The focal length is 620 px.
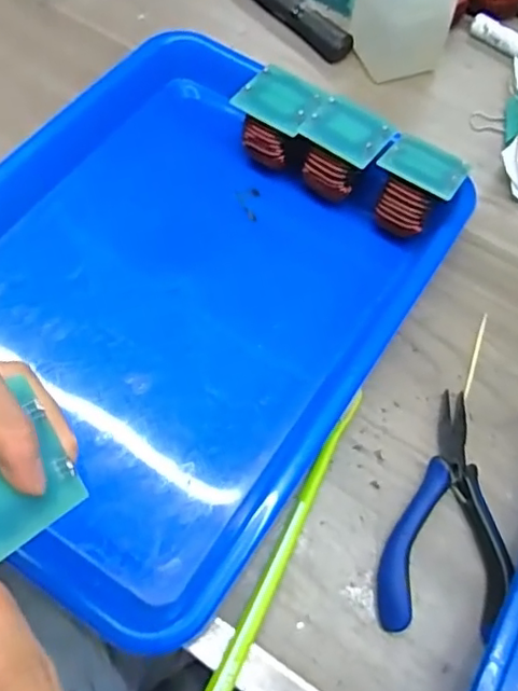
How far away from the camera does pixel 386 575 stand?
29.8 cm

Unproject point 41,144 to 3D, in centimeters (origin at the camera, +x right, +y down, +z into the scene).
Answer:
(-13.3, -12.3, 39.6)

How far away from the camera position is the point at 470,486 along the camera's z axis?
314 millimetres

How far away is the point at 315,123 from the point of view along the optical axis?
1.235ft

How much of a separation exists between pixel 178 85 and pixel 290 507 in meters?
0.310

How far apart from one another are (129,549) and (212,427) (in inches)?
2.93

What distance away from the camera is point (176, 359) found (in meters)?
0.354

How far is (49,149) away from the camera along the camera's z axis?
0.400 meters

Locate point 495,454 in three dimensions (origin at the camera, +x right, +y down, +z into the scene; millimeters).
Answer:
(130, 60, 332)

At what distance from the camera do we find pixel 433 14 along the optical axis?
0.438m

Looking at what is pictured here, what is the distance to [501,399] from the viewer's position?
13.72 inches

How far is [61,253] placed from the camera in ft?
1.261

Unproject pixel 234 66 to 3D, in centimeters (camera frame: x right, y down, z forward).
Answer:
(-1.6, -19.3, 44.2)

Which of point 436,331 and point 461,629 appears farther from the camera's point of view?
point 436,331

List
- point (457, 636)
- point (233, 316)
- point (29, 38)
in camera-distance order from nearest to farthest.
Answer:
point (457, 636), point (233, 316), point (29, 38)

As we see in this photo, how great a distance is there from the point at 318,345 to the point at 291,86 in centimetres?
16.8

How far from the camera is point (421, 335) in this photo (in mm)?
368

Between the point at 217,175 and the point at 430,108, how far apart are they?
175mm

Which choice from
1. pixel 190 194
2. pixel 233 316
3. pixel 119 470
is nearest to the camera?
pixel 119 470

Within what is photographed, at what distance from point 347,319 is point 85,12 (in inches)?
13.58

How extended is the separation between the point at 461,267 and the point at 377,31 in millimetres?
189

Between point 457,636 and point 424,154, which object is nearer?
point 457,636
